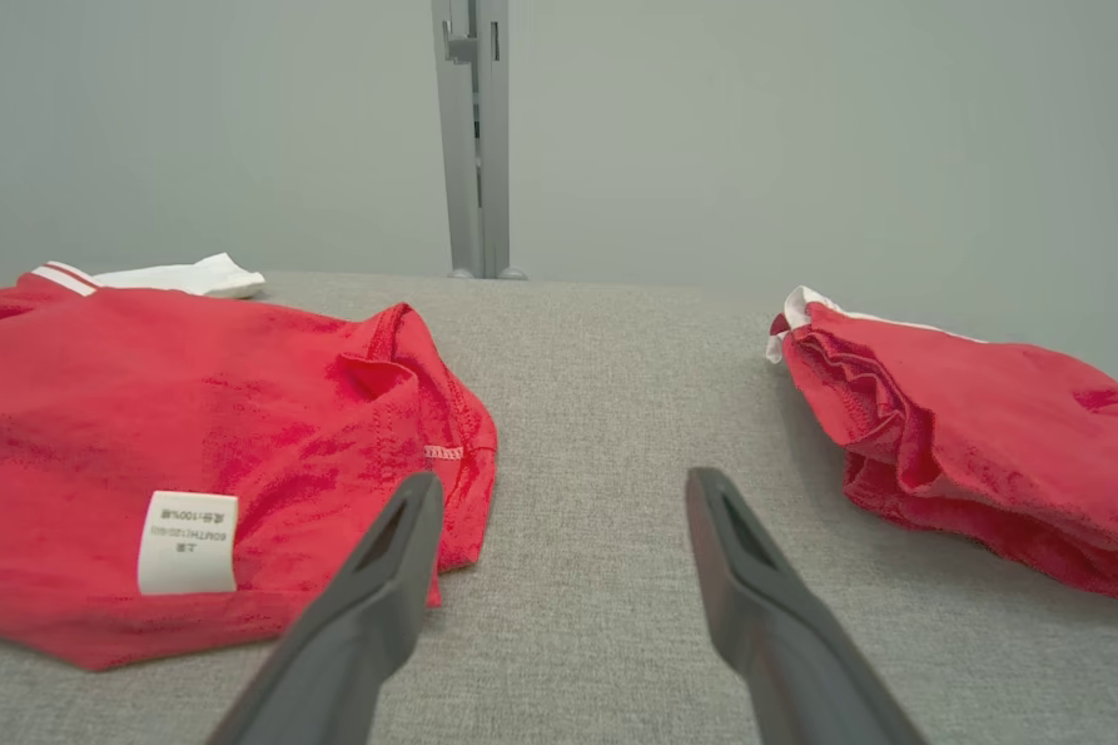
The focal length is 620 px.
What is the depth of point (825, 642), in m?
0.073
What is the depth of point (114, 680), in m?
0.184
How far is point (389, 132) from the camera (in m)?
0.683
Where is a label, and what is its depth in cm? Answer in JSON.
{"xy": [188, 527], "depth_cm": 17.6}
